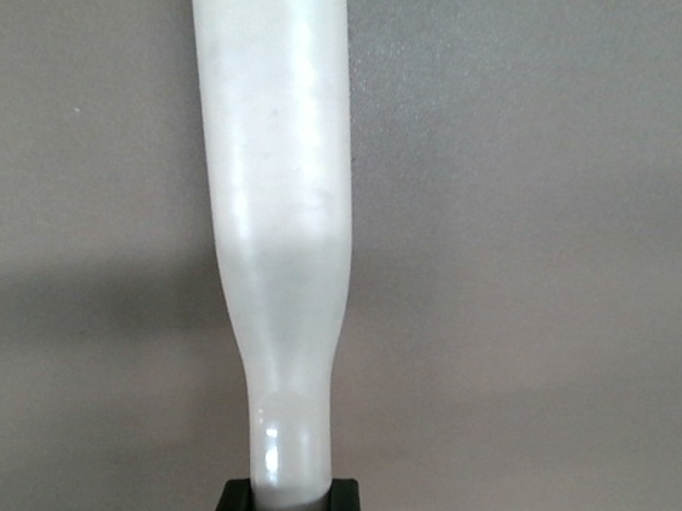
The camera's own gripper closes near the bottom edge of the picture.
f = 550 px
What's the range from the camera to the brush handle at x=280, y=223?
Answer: approximately 14.0 cm
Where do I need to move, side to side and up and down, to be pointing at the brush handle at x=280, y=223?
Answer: left: 0.1 cm, then up: 8.4 cm
